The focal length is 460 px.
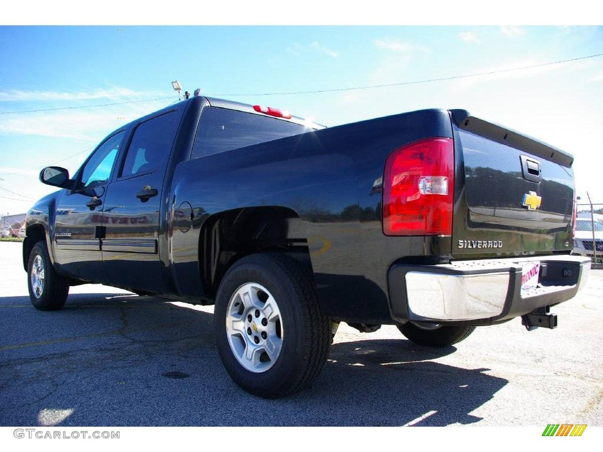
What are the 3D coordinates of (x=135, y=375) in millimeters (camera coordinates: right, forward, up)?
(-1113, 3074, -999)

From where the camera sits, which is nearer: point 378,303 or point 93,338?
point 378,303

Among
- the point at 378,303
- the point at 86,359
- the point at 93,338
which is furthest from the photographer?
the point at 93,338

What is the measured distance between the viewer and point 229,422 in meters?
2.33

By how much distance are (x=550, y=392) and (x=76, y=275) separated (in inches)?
172

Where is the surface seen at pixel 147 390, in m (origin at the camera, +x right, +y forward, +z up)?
(-0.93, 2.78, -1.00)

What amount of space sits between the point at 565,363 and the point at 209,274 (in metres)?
2.74

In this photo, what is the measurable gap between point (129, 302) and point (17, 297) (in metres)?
1.73

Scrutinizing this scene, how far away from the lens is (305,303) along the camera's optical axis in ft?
8.08

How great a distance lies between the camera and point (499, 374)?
324cm

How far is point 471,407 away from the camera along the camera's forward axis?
2.60 m

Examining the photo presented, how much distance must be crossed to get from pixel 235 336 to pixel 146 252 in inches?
46.0

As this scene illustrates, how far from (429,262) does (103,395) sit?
79.7 inches

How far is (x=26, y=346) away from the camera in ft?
12.4

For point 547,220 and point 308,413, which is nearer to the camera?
point 308,413

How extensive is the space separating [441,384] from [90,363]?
247 cm

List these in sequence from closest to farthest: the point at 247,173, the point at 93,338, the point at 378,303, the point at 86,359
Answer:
the point at 378,303 → the point at 247,173 → the point at 86,359 → the point at 93,338

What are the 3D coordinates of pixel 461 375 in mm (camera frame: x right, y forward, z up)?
(1125, 3221, -1050)

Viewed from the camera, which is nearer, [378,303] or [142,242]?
[378,303]

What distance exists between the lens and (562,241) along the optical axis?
317 cm

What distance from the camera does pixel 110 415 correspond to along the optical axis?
2.40 meters

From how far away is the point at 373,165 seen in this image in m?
2.24

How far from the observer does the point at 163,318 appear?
515 centimetres
